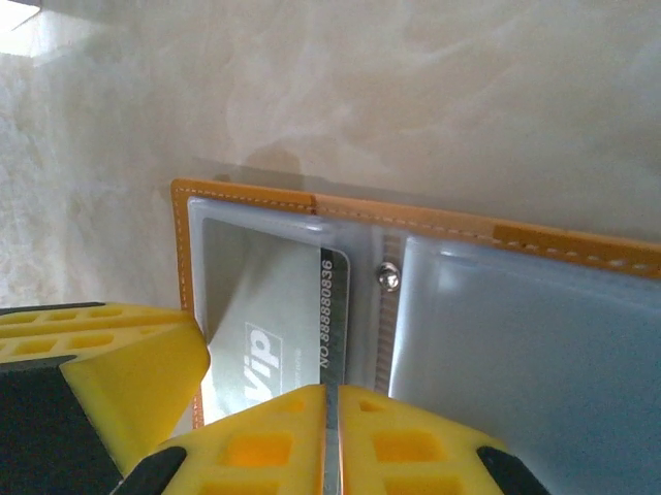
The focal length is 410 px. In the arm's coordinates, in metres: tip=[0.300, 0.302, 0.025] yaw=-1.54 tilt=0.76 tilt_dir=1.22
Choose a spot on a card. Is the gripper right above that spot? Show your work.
Card: pixel (274, 299)
Where the gripper would land: (368, 382)
Offset right in the picture ≈ -0.023 m
Offset up in the picture ≈ 0.020 m
Picture right, in the arm's axes = (cos(yaw), sin(yaw)) = (cos(-1.54), sin(-1.54)) = (0.031, -1.000)
Picture up, in the arm's axes = (-sin(yaw), cos(yaw)) = (1.000, 0.031)
Move = offset right * picture right + offset up * picture up = -0.023 * (0.031, -1.000) + 0.020 * (1.000, 0.031) = (0.019, 0.024) m
Target = tip + move = (0.300, 0.302) + (0.019, 0.024) = (0.319, 0.326) m
Length of the move = sqrt(0.019^2 + 0.024^2) = 0.031 m
Lined up (within 0.02 m)? 0.031 >= 0.02, so no
